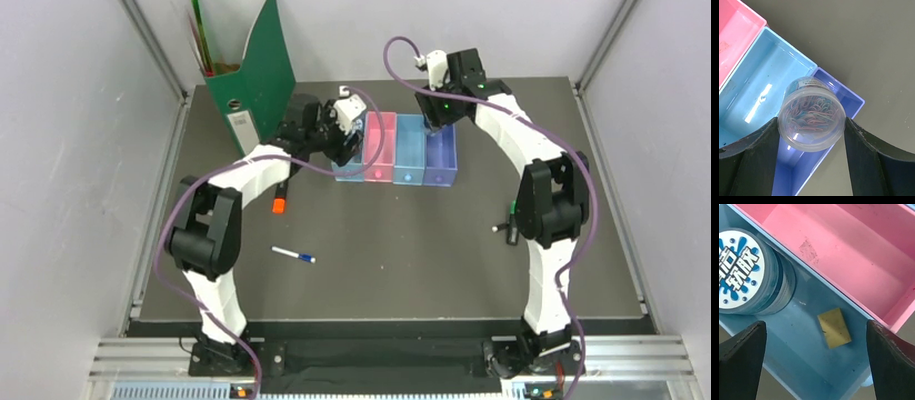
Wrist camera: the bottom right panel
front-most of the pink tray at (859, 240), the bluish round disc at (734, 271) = The bluish round disc.
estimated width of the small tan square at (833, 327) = 21 millimeters.
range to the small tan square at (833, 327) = 214 millimeters.
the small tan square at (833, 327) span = 32 millimeters.
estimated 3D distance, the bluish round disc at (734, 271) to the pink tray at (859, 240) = 125 millimeters.
